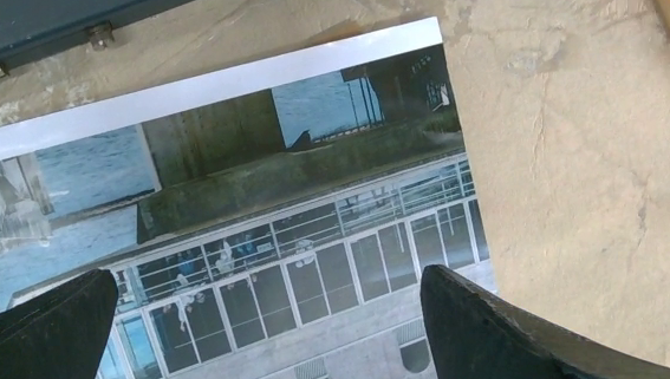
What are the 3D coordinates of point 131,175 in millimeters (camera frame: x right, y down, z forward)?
(-96, -7, 233)

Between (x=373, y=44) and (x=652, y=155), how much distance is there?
206 mm

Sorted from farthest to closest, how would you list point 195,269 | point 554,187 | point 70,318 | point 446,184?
point 554,187 → point 446,184 → point 195,269 → point 70,318

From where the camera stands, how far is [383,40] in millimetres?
265

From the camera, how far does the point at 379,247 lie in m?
0.28

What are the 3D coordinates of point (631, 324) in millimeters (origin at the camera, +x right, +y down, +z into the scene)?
(195, 89, 349)

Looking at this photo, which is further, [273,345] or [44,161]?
[273,345]

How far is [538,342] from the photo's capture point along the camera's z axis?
0.295 feet

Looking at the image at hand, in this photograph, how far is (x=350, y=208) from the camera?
0.27 meters

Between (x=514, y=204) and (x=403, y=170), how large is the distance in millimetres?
78

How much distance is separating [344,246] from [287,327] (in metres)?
0.05

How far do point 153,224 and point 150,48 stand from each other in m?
0.08

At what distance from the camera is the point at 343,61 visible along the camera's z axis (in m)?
0.26

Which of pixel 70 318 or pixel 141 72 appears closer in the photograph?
pixel 70 318

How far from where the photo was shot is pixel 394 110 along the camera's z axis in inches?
10.72

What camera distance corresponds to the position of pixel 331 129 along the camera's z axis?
0.26 metres

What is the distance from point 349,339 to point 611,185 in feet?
0.64

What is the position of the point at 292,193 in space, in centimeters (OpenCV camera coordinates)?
(-2.2, 0.2, 25.9)

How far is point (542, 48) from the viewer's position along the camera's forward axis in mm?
306

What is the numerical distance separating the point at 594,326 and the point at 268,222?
22.8 cm

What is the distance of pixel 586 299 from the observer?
13.17 inches

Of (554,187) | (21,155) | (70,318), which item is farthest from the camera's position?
(554,187)

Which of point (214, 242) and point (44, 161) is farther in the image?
point (214, 242)
